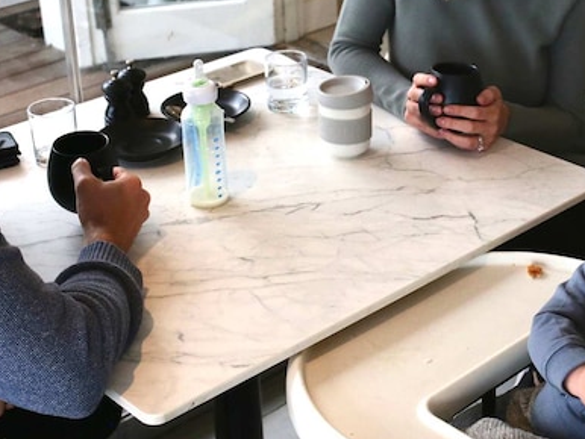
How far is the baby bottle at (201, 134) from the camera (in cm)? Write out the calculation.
Edges: (197, 59), (207, 209)
Real size ≈ 19.8 cm
Size in the image = sqrt((207 - 197)^2 + (209 - 59)^2) = 150 px
Focal length ≈ 1180 px
Distance = focal length * real size / size in the image = 1180 * 19.8 / 150 = 155.8 cm
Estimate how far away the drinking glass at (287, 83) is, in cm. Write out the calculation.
Edges: (285, 49), (288, 114)
Real size ≈ 10.7 cm
Size in the image = sqrt((288 - 285)^2 + (114 - 49)^2) = 65 px
Distance = focal length * real size / size in the image = 1180 * 10.7 / 65 = 194.2 cm
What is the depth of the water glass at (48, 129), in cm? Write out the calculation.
Edges: (44, 98), (44, 166)
Real size ≈ 10.8 cm
Size in the image = 166 - 98 = 68 px
Distance = focal length * real size / size in the image = 1180 * 10.8 / 68 = 187.4 cm
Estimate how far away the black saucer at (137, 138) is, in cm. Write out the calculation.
Edges: (110, 145), (181, 131)
Real size ≈ 10.7 cm
Size in the image = sqrt((181 - 110)^2 + (145 - 131)^2) = 72 px
Distance = focal length * real size / size in the image = 1180 * 10.7 / 72 = 175.4 cm
